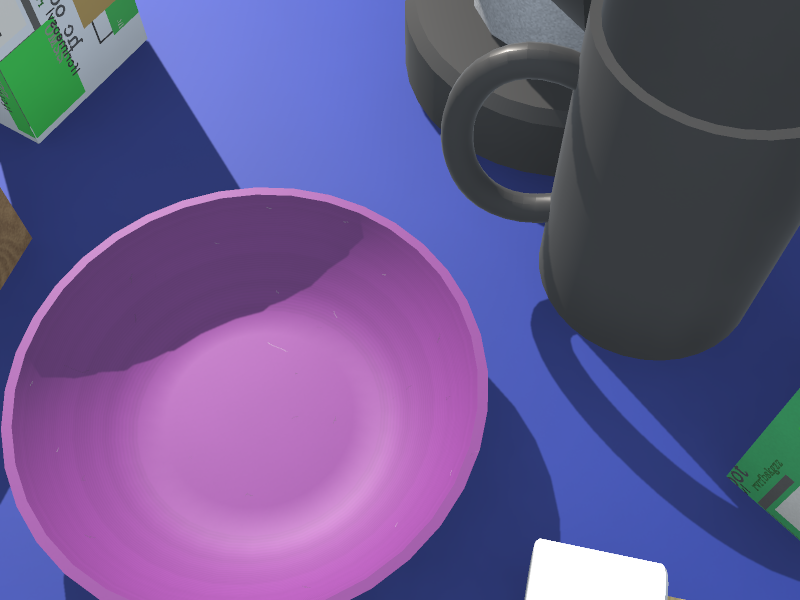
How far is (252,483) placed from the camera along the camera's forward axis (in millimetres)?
287

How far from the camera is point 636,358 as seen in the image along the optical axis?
0.311m

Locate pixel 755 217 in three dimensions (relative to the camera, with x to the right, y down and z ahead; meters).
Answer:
(0.092, -0.021, 0.241)

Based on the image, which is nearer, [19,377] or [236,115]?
[19,377]

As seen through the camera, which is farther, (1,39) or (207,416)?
(1,39)

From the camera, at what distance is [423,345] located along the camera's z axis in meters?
0.298

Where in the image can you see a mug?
[652,172]

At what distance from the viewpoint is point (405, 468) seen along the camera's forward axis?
0.281 metres

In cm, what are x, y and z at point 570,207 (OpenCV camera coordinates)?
(5.1, -2.7, 27.7)

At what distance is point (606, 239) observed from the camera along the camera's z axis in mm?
268

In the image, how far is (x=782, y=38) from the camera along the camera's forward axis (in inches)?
10.55

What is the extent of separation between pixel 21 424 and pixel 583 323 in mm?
178

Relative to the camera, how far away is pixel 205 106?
37.0cm

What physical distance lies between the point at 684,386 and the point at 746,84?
97 millimetres

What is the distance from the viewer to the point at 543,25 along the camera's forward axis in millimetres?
320

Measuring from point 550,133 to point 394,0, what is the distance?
0.115 m

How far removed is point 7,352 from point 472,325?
158 millimetres

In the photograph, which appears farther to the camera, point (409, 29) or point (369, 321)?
point (409, 29)
